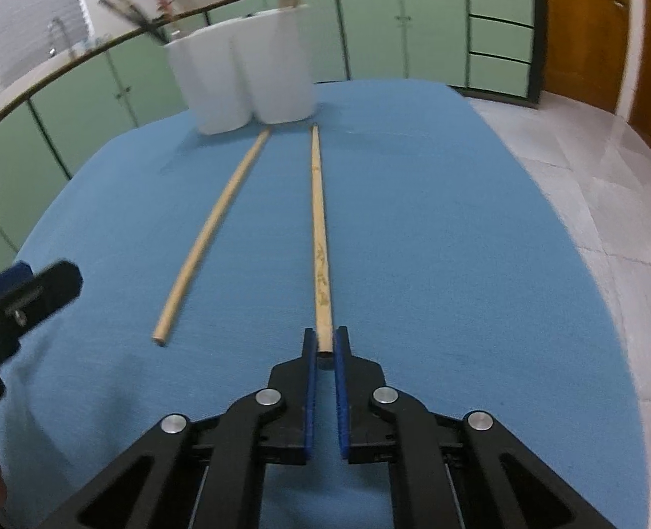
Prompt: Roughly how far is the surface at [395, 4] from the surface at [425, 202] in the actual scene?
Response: 174.3 cm

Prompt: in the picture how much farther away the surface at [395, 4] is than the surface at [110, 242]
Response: 98.6 cm

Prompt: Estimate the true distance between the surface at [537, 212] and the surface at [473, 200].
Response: 4.7 cm

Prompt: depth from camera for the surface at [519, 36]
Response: 106.8 cm

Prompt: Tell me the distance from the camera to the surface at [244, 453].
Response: 5.6 cm

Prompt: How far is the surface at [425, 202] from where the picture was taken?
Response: 18.6 cm

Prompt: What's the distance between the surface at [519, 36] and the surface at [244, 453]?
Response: 194.9 cm

